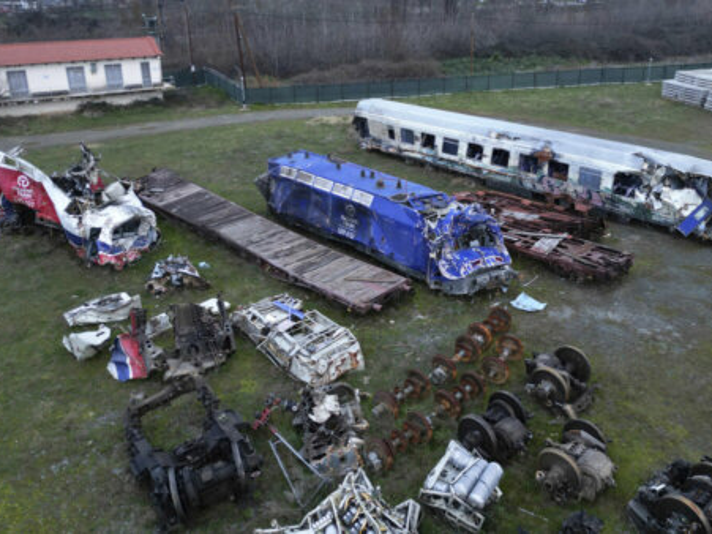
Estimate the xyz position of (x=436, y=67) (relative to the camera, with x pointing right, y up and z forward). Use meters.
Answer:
(6.82, 16.83, 47.92)

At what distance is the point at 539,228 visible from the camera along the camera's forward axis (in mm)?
17737

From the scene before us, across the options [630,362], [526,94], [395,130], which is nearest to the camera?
[630,362]

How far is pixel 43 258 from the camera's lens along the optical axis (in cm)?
1798

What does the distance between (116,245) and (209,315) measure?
5.10 metres

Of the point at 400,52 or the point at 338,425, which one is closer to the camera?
the point at 338,425

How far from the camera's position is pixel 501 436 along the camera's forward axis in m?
9.58

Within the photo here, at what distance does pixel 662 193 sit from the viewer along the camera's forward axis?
59.8 ft

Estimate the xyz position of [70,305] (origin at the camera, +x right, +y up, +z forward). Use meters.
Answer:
(-7.30, -0.99, 15.35)

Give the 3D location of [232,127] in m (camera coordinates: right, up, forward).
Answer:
(-6.75, 7.72, 32.31)

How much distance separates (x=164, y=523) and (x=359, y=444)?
325 centimetres

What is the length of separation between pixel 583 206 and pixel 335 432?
12.4 m

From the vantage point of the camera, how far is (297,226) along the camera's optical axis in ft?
63.4

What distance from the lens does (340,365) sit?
11953mm

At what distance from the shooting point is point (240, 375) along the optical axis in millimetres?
12435

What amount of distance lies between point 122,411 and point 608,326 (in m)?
11.0

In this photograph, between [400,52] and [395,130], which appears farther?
[400,52]

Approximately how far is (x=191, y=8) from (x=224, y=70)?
14.3m

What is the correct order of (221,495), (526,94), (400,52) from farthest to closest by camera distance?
1. (400,52)
2. (526,94)
3. (221,495)

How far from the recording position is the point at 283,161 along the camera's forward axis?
1896 centimetres

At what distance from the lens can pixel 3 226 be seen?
64.2 feet

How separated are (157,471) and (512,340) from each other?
732 centimetres

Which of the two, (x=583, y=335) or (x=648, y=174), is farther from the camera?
(x=648, y=174)
